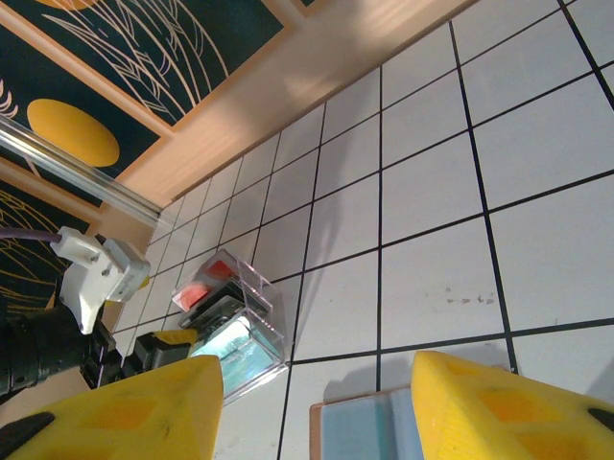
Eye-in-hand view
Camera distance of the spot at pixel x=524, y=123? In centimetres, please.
32 cm
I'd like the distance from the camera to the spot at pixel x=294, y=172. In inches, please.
21 in
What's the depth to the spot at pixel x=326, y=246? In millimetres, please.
417 mm
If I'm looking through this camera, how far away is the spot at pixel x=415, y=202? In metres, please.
0.36 m
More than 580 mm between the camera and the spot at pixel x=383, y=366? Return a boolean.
false
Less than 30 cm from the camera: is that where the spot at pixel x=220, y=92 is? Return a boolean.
false
